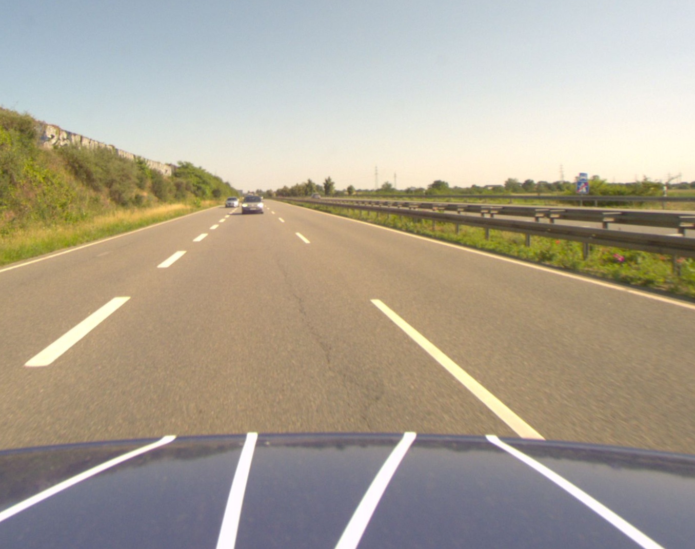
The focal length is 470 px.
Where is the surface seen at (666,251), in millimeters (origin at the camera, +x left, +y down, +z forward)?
(-4673, -437, 8268)

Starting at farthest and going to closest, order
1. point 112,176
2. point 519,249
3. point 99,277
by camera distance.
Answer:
point 112,176, point 519,249, point 99,277

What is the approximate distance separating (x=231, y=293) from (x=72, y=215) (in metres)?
18.2

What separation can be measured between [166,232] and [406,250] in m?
13.4

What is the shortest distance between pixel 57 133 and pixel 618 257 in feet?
117

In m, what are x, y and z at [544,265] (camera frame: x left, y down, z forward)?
(-3.78, -0.28, 10.43)

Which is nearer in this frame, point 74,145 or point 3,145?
point 3,145

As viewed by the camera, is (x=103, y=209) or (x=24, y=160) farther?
(x=103, y=209)

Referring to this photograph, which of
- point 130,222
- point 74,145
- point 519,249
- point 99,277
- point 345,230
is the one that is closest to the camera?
point 99,277

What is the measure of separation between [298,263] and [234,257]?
8.25 ft

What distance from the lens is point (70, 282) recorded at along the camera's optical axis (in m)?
8.86

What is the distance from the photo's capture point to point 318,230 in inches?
755

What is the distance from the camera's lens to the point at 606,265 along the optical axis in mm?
10061

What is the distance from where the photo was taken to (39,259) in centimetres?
1229

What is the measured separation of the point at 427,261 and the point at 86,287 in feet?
23.4

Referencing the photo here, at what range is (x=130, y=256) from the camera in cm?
1269

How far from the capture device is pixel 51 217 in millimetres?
20628

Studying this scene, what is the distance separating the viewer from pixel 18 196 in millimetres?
18574

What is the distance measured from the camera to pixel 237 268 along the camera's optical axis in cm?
1036

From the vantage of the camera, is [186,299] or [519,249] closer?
[186,299]

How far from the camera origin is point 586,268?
992 cm

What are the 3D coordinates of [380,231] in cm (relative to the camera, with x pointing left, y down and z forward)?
(-107, -162, 1784)

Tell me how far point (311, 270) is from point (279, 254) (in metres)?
2.81
